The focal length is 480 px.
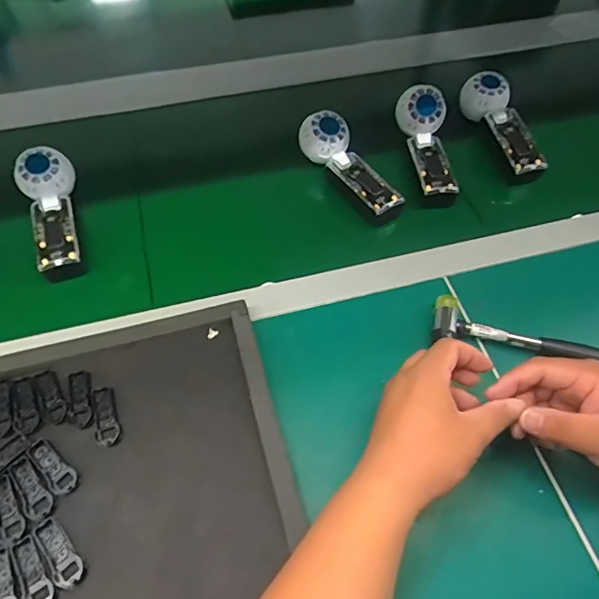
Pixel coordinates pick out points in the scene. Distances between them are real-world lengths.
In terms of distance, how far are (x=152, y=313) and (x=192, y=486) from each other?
182mm

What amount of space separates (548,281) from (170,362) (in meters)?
0.430

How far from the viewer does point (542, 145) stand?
0.635 metres

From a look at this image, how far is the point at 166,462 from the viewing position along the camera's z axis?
0.410 m

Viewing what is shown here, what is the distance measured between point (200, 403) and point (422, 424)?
0.676 ft

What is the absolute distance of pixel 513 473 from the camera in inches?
16.68

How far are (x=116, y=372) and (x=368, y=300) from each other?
10.52 inches

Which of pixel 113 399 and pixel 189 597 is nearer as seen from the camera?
pixel 189 597

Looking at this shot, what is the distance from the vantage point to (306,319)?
1.649 feet

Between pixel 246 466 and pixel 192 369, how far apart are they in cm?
10.9

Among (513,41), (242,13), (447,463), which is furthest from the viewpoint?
(242,13)

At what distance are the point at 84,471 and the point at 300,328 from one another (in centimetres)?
23.6

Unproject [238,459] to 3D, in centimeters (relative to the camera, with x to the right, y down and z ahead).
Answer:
(-5.2, 13.7, 40.7)

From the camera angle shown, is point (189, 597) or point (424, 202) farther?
point (424, 202)

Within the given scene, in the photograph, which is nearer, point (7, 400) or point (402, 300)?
point (7, 400)

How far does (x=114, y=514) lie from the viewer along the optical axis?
1.266 feet

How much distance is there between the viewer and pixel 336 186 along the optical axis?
1.952 feet

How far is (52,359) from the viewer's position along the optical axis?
1.506 feet

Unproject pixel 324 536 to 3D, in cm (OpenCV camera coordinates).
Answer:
(1.7, 15.9, 31.8)

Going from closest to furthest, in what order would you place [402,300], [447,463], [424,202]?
[447,463] → [402,300] → [424,202]

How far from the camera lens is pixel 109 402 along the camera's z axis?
437mm

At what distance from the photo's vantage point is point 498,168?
65.0cm

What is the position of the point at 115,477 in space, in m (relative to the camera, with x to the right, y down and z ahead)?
(-0.155, 0.151, 0.403)
